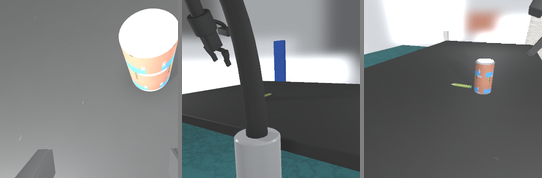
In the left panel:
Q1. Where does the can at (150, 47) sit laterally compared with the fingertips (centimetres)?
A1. I'd say 4.1cm right.

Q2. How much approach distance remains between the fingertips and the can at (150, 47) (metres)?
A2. Approximately 0.085m.

